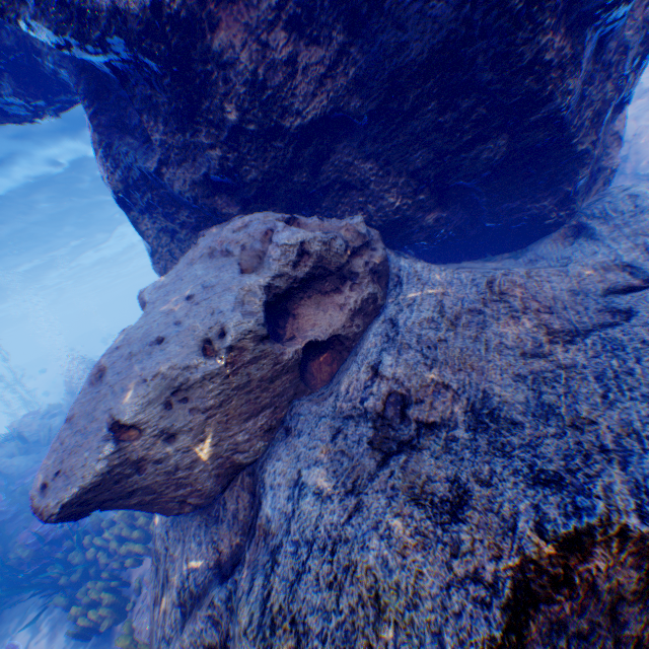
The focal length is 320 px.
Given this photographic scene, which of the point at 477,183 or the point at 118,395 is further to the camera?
the point at 477,183

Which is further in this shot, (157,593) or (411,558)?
(157,593)

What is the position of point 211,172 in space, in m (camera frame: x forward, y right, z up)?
(3.74, -1.30, 1.75)

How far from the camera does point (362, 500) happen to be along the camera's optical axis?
6.62 feet

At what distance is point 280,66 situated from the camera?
302 cm

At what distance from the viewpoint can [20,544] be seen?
7.08 meters

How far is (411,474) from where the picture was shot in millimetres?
2080

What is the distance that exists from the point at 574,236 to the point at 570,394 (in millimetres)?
2936

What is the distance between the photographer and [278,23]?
2.86m

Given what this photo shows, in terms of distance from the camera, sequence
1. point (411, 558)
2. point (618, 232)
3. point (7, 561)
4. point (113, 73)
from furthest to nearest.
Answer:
1. point (7, 561)
2. point (618, 232)
3. point (113, 73)
4. point (411, 558)

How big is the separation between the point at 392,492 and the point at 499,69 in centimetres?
355

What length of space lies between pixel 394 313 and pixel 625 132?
37.6 ft

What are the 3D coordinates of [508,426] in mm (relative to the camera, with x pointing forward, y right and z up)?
(2145, 1216, -674)

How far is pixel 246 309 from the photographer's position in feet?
10.0

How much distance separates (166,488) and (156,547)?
1048 mm

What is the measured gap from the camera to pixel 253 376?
10.1 feet

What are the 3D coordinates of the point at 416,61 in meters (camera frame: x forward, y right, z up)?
(2.93, 0.83, 2.37)

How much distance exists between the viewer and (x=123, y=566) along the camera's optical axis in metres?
6.34

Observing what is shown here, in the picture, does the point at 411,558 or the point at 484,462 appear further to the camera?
the point at 484,462

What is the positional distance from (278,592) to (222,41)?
421 centimetres

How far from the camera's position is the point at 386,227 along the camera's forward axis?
449 centimetres

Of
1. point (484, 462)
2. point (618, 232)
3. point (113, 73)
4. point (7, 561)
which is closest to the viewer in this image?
point (484, 462)

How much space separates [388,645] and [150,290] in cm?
379
